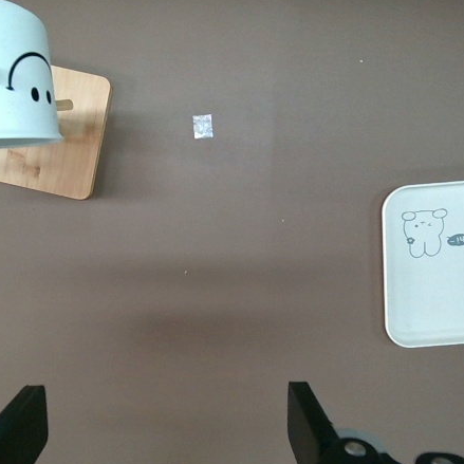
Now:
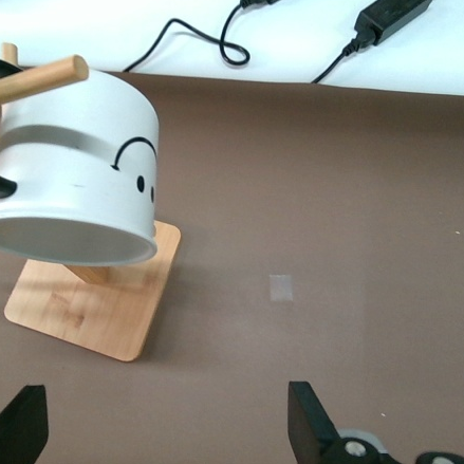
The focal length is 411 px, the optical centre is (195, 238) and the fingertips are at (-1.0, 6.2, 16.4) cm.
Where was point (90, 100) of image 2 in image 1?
out of view
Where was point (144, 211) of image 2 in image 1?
[43, 116]
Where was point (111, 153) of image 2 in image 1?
[3, 77]
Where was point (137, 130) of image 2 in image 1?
[23, 47]
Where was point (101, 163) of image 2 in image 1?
out of view
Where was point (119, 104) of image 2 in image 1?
[1, 28]
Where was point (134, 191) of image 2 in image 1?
[30, 103]
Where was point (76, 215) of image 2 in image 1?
out of view
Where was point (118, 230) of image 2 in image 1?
[28, 138]
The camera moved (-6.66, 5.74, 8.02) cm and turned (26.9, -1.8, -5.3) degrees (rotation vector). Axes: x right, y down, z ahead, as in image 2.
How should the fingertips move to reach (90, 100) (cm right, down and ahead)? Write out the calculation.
Same point in image 1: out of view, so can't triangulate
Depth ≈ 20.1 cm
Right of the camera = (x − centre x) × depth / focal length = (90 − 195) × 20.1 / 411 = -5.1 cm
Down from the camera = (y − centre y) × depth / focal length = (100 − 238) × 20.1 / 411 = -6.7 cm
From the fingertips = (right, down, depth) − fingertips = (-5.1, -6.7, 20.1) − (-1.0, 6.2, 16.4) = (-4.1, -12.9, 3.7) cm
Between the fingers? no
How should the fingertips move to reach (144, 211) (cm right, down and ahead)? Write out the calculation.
Same point in image 1: (43, 116)
Lens distortion: small
With the camera's turn undone = (43, 116) rotated by (-26.9, 1.8, 5.3) degrees = (65, 301)
Parallax in y = 301 − 211 = 90 px
Pixels from centre = 301 − 238 = 63 px
Depth = (focal length × move down − pixels from centre × move ahead) / parallax = (411 × 5.74 − 63 × 8.02) / 90 = (2359.14 − 505.26) / 90 = 1853.88 / 90 = 20.6 cm
Right of the camera = (x − centre x) × depth / focal length = (144 − 195) × 20.6 / 411 = -2.6 cm
Down from the camera = (y − centre y) × depth / focal length = (211 − 238) × 20.6 / 411 = -1.4 cm
From the fingertips = (right, down, depth) − fingertips = (-2.6, -1.4, 20.6) − (-1.0, 6.2, 16.4) = (-1.6, -7.6, 4.2) cm
Between the fingers? no
